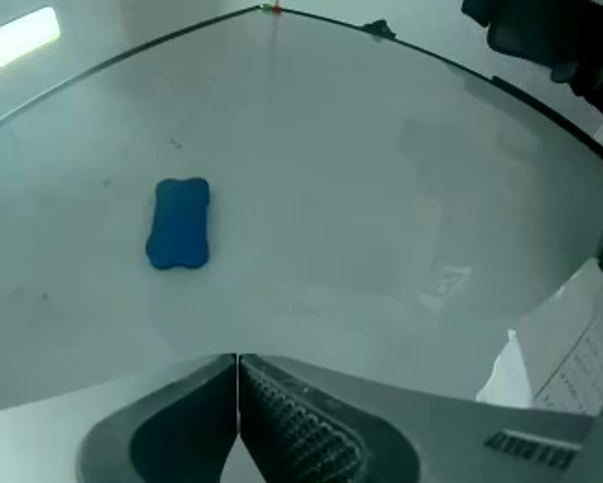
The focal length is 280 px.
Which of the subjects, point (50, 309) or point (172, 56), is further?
point (172, 56)

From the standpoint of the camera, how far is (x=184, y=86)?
30.4 cm

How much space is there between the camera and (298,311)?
0.582 ft

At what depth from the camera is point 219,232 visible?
0.20m

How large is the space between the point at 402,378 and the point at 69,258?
24.0cm

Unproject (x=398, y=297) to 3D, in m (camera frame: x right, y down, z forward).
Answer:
(0.068, 0.039, 0.198)

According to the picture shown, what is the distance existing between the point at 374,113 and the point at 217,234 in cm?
25.6

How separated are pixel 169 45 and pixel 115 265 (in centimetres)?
43.1

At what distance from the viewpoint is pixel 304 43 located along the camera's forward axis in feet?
1.47

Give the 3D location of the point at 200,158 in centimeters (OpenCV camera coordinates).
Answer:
(-9.0, -7.6, 23.4)

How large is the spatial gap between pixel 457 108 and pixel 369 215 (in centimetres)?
31.1

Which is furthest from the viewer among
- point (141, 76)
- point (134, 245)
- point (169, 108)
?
point (141, 76)

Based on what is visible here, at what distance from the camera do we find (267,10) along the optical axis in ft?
1.88

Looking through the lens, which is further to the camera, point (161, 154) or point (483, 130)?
point (483, 130)

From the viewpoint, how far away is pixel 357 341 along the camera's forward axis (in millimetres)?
175

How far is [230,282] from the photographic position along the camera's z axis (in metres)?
0.18

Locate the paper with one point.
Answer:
(578, 348)

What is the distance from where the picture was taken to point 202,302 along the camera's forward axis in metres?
0.17
